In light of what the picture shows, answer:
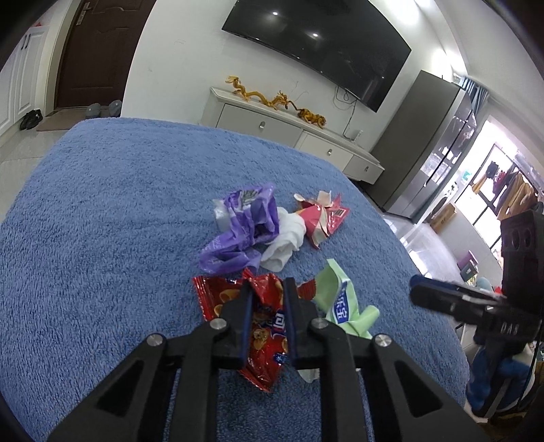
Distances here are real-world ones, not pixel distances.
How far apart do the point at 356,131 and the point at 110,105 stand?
89.86 inches

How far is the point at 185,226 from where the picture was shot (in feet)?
0.561

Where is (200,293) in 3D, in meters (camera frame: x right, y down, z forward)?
(-0.042, 0.040, 0.120)

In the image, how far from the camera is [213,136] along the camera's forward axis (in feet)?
1.066

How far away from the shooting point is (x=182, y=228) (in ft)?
0.551

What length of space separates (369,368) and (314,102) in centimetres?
178.3

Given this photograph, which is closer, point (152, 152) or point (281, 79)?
point (152, 152)

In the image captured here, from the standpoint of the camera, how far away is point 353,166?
176.7cm

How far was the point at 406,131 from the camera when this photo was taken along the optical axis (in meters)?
1.683

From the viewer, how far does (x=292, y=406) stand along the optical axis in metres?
0.098

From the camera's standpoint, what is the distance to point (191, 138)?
294mm

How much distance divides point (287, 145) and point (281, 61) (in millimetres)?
645

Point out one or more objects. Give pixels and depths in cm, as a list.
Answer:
- white TV cabinet [289, 126]: 126.2 cm
- purple plastic bag [245, 224]: 15.5 cm
- red snack bag [265, 337]: 11.1 cm
- blue carpet [102, 221]: 13.3 cm
- red-pink wrapper [323, 218]: 21.9 cm
- white tissue [286, 238]: 17.7 cm

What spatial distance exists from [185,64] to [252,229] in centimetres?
139.1

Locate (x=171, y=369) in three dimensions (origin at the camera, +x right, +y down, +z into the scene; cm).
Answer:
(-3.7, 5.4, 6.0)

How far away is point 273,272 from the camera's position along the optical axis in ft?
0.575

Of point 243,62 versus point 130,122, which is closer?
point 130,122

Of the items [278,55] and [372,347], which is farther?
[278,55]
